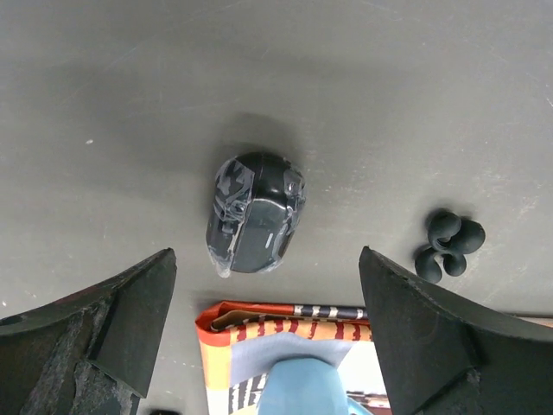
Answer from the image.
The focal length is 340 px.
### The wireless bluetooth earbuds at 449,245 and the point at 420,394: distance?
10.2 cm.

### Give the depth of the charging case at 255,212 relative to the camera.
13.7 cm.

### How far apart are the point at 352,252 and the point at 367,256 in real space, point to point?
5.4 cm.

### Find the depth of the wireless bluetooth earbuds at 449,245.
17.2 cm.

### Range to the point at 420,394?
8.9 cm.

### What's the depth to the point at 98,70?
12.4 cm.

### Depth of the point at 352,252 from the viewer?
19.1 cm.

